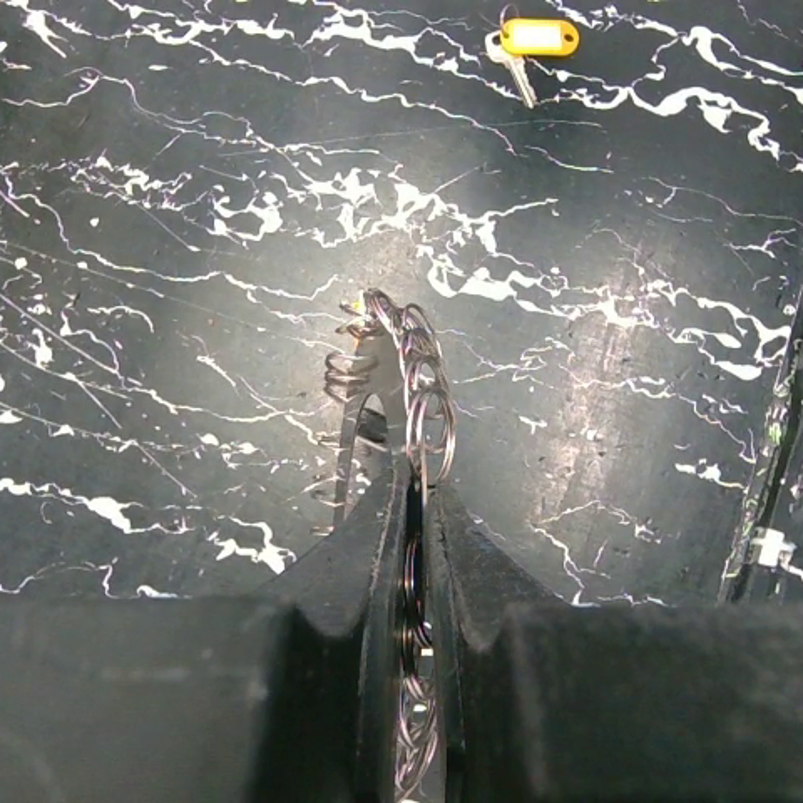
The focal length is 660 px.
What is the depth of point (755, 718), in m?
0.03
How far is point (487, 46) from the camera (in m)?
0.40
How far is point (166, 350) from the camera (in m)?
0.38
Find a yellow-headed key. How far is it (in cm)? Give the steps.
Position in the image: (524, 37)
Opposite edges: (501, 37), (577, 37)
Size in pixels = 577 - 501 = 76 px
Actual size ~ 4.7 cm
Depth = focal length * actual size / size in pixels = 660 * 4.7 / 76 = 40.8 cm
